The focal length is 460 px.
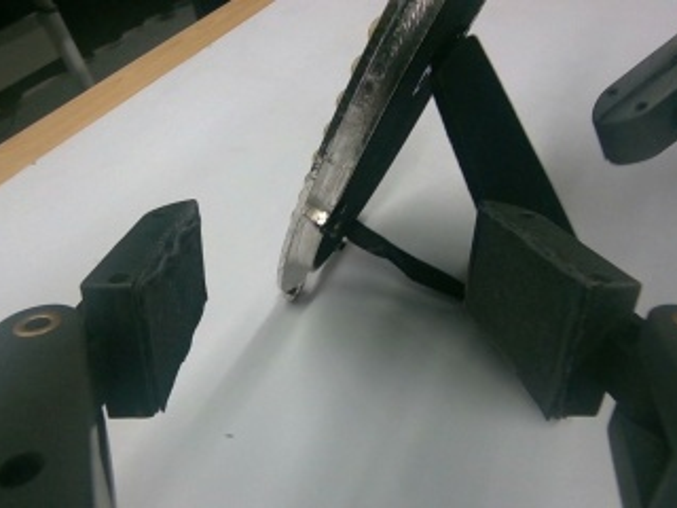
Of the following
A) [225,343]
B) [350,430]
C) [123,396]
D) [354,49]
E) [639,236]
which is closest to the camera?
[123,396]

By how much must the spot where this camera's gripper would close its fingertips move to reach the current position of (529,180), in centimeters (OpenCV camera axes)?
(6.4, -1.9, 4.3)

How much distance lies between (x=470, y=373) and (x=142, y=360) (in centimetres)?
14.4

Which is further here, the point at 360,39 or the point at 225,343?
the point at 360,39

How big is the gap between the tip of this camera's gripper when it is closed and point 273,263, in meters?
0.132

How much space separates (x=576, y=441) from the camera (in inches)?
6.54

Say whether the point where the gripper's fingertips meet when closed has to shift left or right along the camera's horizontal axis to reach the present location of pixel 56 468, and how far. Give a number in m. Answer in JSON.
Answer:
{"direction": "left", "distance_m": 0.028}

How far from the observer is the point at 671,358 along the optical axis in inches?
2.58

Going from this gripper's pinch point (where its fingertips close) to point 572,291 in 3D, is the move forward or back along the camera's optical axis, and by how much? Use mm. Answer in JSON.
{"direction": "back", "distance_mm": 30}

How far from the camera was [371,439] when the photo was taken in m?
0.171

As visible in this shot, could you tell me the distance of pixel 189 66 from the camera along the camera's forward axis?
417 mm

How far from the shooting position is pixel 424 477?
161 mm

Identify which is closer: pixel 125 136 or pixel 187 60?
pixel 125 136

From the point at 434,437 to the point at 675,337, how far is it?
11.6cm

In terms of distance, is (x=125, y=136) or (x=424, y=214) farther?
(x=125, y=136)

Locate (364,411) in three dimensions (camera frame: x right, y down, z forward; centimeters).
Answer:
(1.0, 6.1, 17.9)

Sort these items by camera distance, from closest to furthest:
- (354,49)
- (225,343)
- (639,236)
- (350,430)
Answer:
(350,430) < (225,343) < (639,236) < (354,49)

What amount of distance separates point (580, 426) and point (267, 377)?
0.390ft

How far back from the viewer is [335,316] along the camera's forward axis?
0.210 m

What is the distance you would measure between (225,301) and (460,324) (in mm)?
109

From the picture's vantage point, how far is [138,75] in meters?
0.451

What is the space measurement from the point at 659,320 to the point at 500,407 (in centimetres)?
11.5

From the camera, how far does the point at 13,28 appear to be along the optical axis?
5.119 ft

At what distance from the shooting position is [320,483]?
162 mm

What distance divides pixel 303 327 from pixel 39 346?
0.147m

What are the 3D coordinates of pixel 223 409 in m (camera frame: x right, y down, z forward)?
(-0.047, 0.063, 0.183)

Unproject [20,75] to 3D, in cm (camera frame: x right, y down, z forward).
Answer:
(-119.0, -66.9, 162.3)
